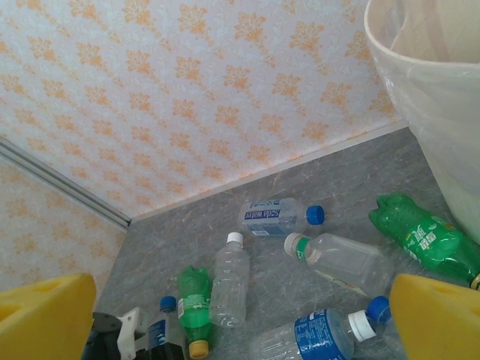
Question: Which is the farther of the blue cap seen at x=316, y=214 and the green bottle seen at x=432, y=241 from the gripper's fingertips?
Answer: The blue cap.

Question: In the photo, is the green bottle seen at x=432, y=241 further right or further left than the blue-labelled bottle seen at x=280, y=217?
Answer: Right.

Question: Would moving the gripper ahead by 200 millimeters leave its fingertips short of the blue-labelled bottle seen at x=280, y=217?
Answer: Yes.

